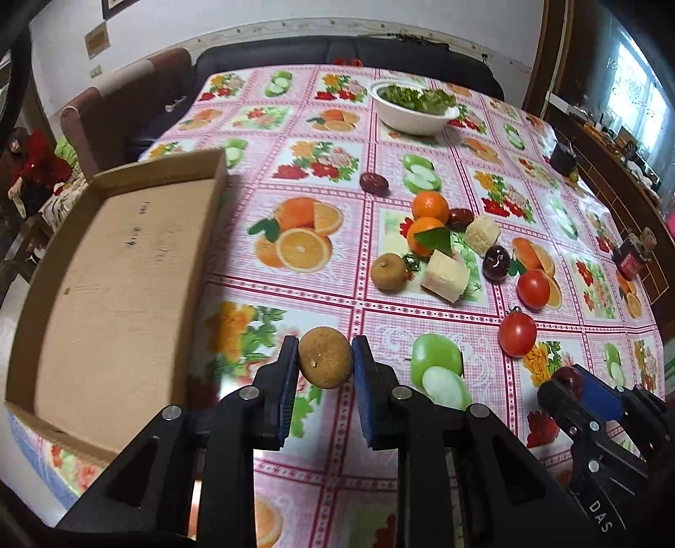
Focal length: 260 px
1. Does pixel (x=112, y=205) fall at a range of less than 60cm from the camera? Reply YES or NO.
YES
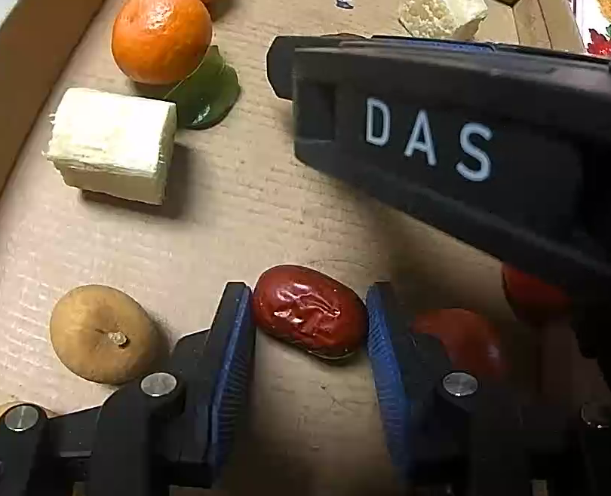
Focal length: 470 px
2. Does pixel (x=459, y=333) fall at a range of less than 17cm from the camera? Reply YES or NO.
YES
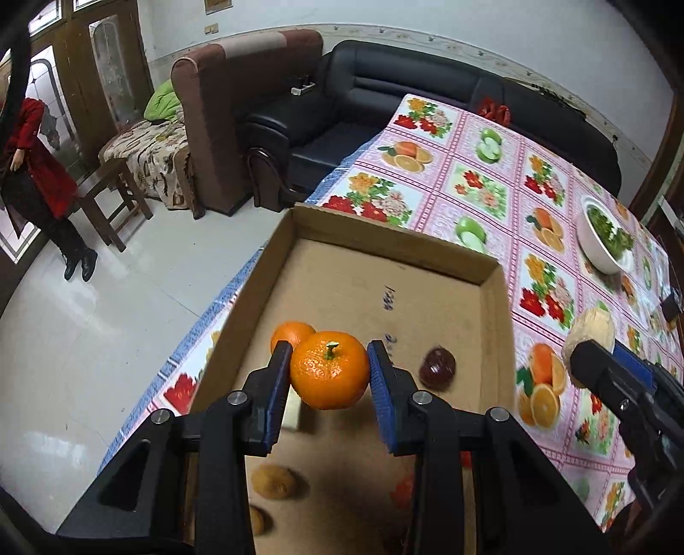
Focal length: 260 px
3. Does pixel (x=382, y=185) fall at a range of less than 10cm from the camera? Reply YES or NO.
NO
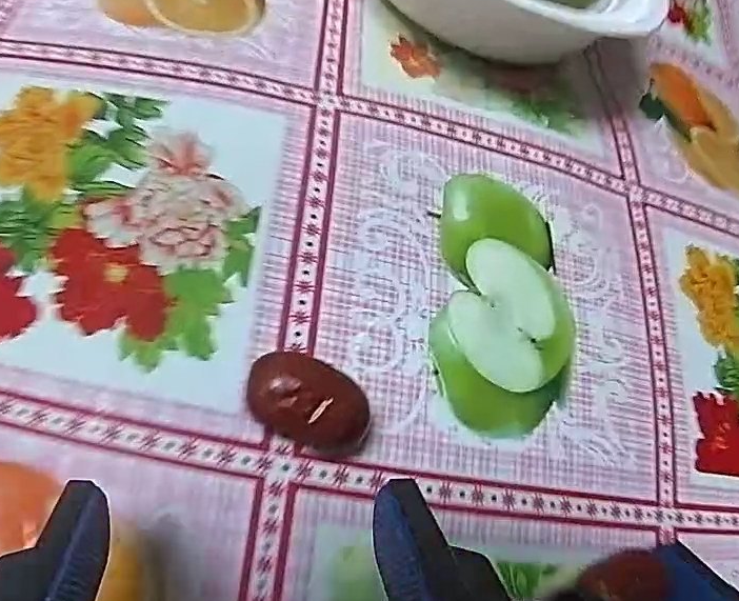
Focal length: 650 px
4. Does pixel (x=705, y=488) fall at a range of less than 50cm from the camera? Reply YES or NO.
YES
